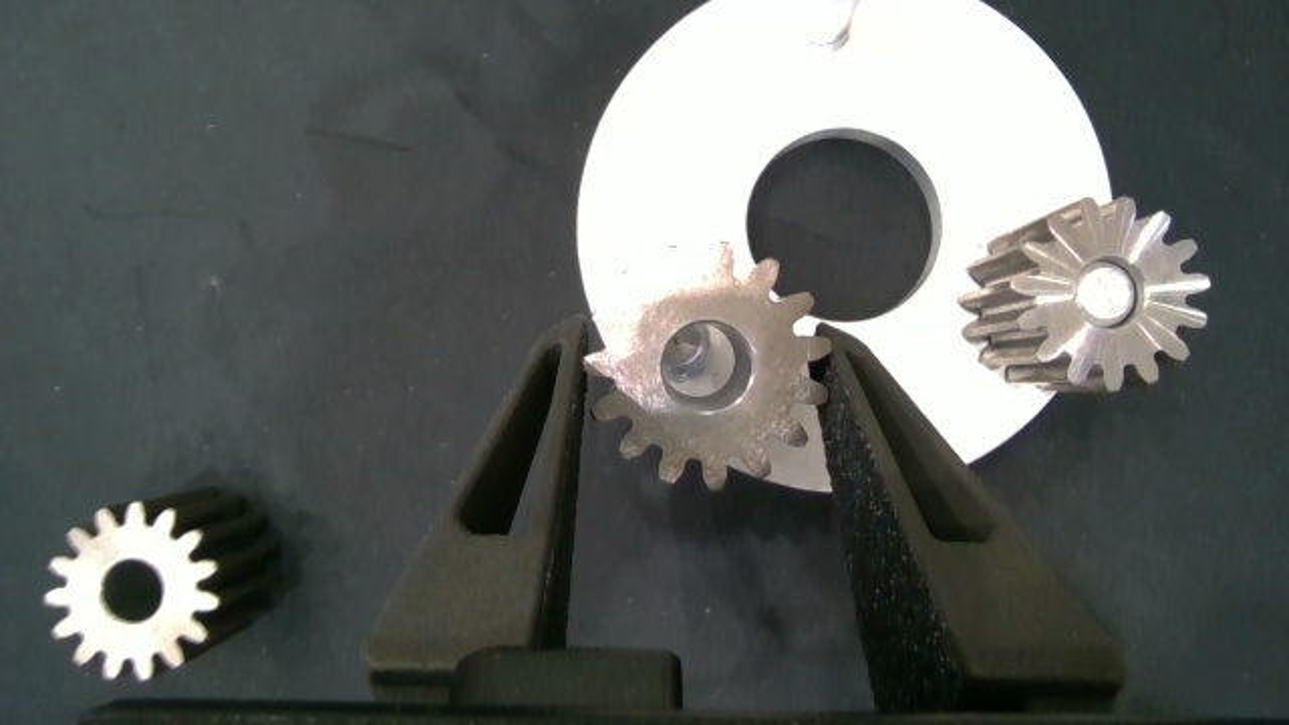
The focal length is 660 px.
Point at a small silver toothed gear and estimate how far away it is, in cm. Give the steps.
Location: (1080, 305)
Edges: (1080, 202), (1090, 389)
Size in pixels = √((1090 − 1080)² + (389 − 202)²) = 187 px
True size ≈ 4.1 cm
Distance = focal length × true size ÷ size in pixels = 660 × 4.1 ÷ 187 = 14.5 cm
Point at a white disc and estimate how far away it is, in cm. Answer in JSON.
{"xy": [941, 87], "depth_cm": 16.2}
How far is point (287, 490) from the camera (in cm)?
17.8
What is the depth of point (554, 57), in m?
0.18
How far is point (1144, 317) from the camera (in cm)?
13.7
